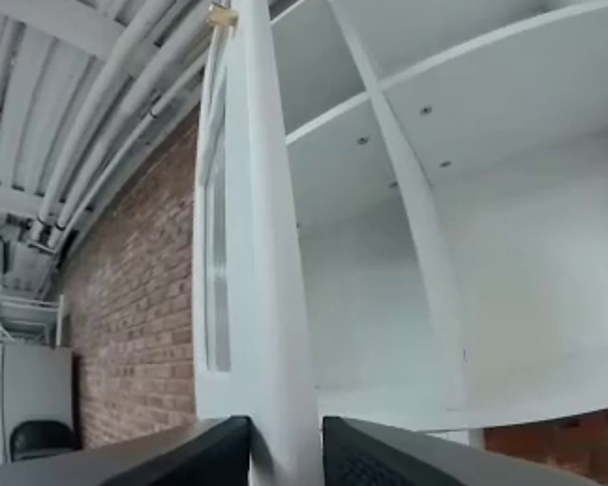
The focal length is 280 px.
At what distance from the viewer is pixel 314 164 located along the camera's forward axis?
0.386 metres

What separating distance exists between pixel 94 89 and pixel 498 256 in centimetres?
160.1

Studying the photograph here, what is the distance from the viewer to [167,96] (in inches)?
47.42

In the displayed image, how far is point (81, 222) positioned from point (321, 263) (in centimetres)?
253.4

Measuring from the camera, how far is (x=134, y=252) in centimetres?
131.6

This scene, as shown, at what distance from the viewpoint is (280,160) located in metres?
0.124

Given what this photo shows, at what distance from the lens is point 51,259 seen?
238.9 cm

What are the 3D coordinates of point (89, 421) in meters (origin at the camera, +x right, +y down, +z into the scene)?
(-1.399, 1.119, 1.335)

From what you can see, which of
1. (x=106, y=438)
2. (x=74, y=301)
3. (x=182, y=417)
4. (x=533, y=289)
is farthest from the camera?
(x=74, y=301)

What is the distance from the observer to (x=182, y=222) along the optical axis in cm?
107.8

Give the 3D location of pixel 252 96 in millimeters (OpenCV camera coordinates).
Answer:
(-25, -73, 133)

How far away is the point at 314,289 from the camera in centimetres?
52.6

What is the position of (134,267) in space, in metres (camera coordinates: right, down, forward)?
(-0.845, 0.107, 1.276)

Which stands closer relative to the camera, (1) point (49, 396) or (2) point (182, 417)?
(2) point (182, 417)

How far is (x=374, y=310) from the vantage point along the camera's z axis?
0.452 m

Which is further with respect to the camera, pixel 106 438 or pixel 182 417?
pixel 106 438

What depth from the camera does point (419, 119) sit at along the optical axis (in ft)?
1.047

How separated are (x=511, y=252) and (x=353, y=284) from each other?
256 millimetres

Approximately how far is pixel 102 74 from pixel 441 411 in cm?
157.1

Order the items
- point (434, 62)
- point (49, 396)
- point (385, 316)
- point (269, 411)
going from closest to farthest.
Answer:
point (269, 411) < point (434, 62) < point (385, 316) < point (49, 396)

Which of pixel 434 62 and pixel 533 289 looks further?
pixel 533 289

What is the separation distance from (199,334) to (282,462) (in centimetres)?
26.0

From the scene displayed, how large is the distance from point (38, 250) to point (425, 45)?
3341 mm
